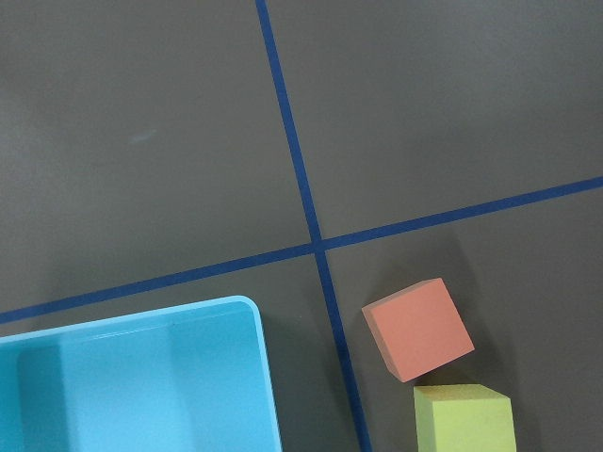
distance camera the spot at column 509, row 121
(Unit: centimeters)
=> About 43.2 centimeters
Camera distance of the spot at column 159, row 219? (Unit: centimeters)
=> About 41.8 centimeters
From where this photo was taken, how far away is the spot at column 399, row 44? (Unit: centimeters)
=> About 44.5 centimeters
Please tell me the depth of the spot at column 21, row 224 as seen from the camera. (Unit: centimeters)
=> About 41.8 centimeters
